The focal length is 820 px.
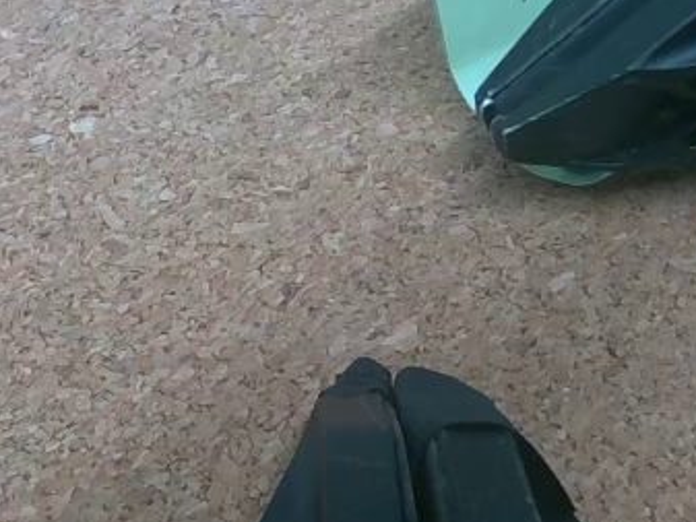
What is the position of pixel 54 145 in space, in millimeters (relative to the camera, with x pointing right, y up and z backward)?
(-45, 18, -126)

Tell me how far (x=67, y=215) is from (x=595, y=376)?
78 millimetres

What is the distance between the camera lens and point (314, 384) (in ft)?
0.344

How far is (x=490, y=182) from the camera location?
0.127 metres

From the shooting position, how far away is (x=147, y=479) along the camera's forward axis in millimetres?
96

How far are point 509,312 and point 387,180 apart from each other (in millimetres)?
28

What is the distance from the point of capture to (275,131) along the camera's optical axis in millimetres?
130

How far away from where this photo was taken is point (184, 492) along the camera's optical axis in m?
0.095

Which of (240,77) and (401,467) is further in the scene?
(240,77)

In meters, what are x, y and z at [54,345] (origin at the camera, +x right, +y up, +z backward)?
(-0.039, -0.011, -0.105)

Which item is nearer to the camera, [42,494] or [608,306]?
[42,494]

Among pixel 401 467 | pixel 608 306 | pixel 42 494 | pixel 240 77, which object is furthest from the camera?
pixel 240 77

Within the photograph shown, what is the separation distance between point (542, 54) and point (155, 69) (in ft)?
0.206

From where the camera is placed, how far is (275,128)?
5.15 inches

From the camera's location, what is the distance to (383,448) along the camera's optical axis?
0.074m

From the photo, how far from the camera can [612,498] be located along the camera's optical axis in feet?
0.322

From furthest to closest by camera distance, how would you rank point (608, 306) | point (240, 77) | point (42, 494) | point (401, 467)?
1. point (240, 77)
2. point (608, 306)
3. point (42, 494)
4. point (401, 467)

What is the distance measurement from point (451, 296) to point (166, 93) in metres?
0.058

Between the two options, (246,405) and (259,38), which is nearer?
(246,405)

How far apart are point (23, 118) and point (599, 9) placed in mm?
87

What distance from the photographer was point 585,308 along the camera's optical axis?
0.375 ft

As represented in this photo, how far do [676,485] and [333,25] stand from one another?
0.094 meters

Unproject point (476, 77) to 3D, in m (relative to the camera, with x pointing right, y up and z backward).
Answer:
(0.020, 0.029, -0.134)
